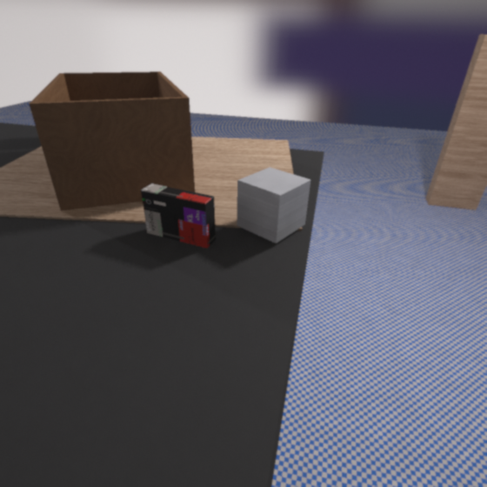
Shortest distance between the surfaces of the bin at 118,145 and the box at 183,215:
0.066 m
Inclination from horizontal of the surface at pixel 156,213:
90°
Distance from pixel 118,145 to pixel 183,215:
0.132 m
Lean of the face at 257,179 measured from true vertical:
90°
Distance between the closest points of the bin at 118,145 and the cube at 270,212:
0.098 m
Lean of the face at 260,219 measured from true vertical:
0°
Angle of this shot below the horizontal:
32°
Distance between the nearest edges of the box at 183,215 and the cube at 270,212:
0.035 m
